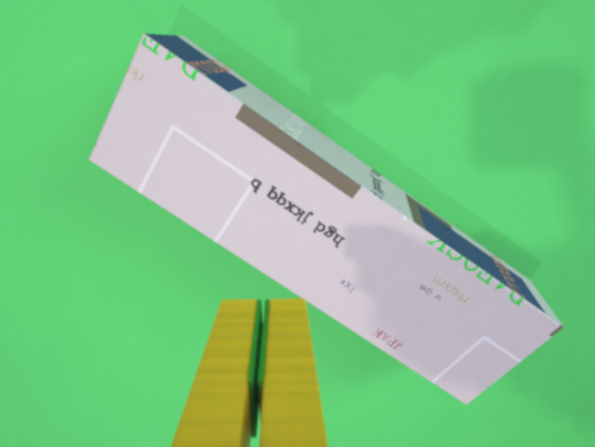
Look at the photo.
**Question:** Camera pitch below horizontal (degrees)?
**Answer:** 66

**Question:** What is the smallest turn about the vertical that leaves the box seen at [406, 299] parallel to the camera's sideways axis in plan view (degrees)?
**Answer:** 34

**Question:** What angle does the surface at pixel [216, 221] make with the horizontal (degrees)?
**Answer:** 0

